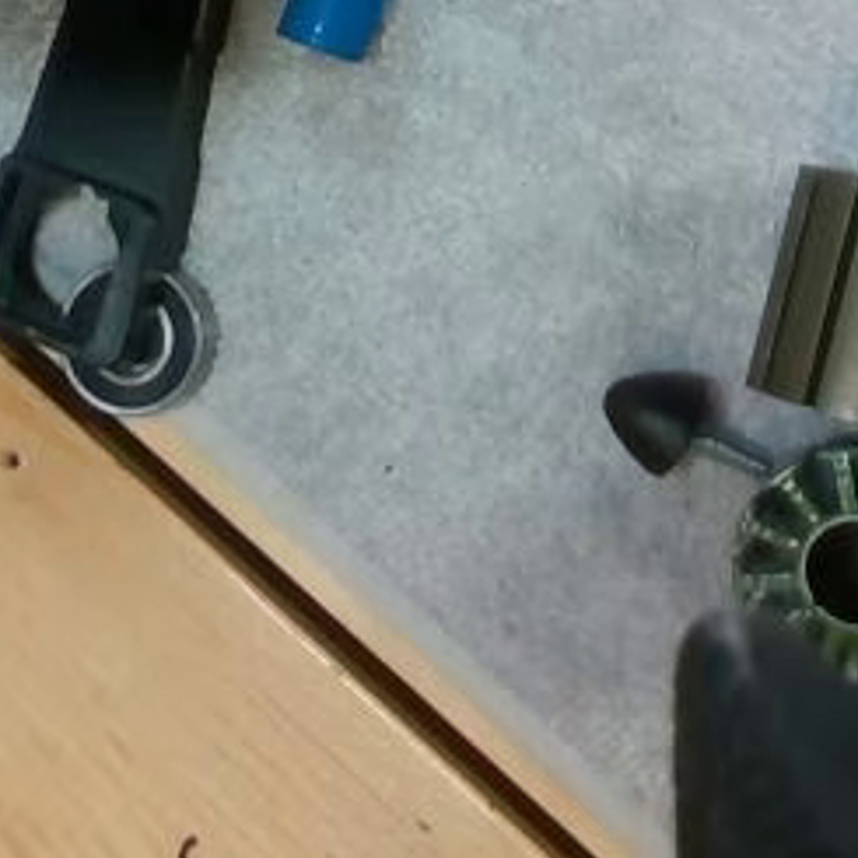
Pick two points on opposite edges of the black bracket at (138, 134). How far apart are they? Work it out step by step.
Real size: about 3.5 cm
Endpoints: (30, 111), (197, 147)
Size in pixels = sqrt((197 - 30)^2 + (147 - 111)^2) = 171 px
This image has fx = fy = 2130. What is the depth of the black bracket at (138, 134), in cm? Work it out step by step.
Distance from the camera = focal length * real size / size in pixels = 2130 * 3.5 / 171 = 43.6 cm
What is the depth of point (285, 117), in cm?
42.6
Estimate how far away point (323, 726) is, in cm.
41.5
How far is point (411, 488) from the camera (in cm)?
41.2
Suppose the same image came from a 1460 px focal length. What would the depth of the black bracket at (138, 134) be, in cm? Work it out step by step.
Distance from the camera = focal length * real size / size in pixels = 1460 * 3.5 / 171 = 29.9 cm
